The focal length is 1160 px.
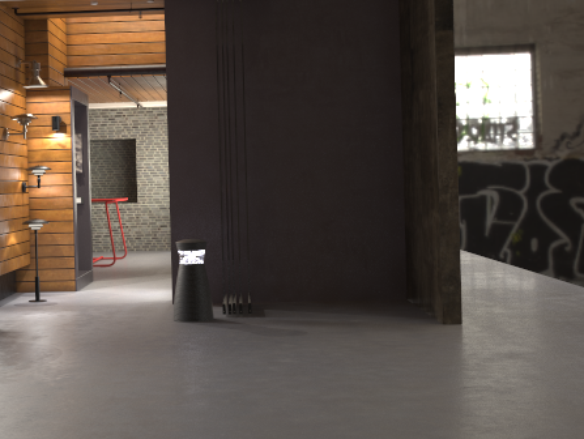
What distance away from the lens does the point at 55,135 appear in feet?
41.8

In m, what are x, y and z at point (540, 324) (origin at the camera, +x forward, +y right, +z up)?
(9.30, 1.91, -0.81)

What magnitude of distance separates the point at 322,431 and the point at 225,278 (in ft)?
17.6

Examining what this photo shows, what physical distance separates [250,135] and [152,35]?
11.4 ft

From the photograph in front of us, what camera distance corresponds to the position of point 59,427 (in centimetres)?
556

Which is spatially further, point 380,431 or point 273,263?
point 273,263

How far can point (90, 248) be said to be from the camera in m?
14.1

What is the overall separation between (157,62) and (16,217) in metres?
3.15

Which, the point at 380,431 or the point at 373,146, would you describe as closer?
the point at 380,431

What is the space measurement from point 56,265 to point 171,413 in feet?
23.6

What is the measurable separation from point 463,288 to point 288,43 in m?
3.25

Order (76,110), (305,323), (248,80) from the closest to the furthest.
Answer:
(305,323)
(248,80)
(76,110)

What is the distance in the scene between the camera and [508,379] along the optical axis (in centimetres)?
682

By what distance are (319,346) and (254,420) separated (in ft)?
8.30

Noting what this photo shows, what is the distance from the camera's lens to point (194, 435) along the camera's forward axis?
5.37 meters

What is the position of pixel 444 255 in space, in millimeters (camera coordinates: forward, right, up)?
(9358, 1196, -281)

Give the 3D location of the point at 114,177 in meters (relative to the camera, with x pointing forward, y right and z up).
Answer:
(21.48, -3.32, 0.79)

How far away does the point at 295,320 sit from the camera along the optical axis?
385 inches

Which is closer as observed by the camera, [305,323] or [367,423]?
[367,423]

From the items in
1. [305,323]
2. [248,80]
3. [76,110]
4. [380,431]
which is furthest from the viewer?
[76,110]

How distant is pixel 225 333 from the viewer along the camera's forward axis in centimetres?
900

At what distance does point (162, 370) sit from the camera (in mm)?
7260

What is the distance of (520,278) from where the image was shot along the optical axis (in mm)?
13424
